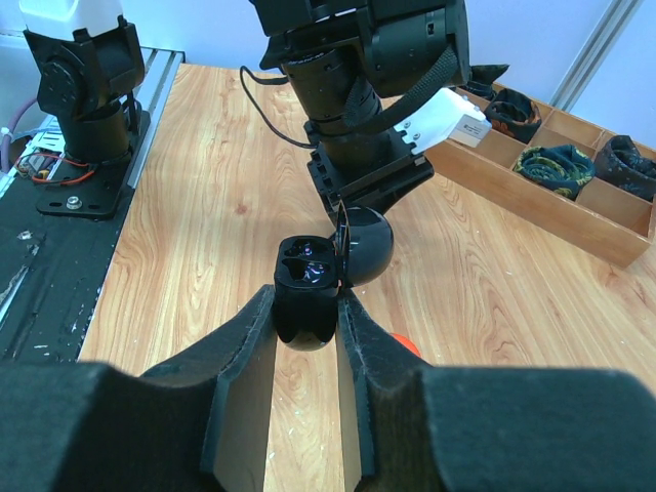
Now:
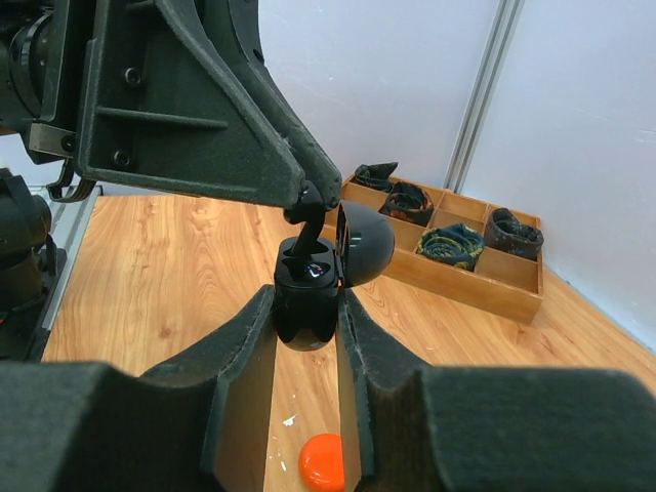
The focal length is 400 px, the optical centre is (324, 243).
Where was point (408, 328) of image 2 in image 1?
[488, 248]
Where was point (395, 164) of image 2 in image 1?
[505, 67]
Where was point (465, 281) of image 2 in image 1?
[563, 210]
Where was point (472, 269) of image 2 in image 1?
[573, 197]
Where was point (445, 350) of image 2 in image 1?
[525, 277]
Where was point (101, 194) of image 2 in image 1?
[184, 61]
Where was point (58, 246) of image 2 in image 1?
[143, 108]
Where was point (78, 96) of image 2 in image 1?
moved
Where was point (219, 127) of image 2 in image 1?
moved
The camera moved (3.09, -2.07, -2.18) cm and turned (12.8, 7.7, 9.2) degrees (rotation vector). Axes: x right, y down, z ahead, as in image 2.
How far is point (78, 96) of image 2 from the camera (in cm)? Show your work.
Match in image 1: it moved, so can't triangulate
Depth by eye ≈ 14.6 cm
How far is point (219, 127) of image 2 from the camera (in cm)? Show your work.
Match in image 1: it moved, so can't triangulate
Depth by eye ≈ 13.0 cm
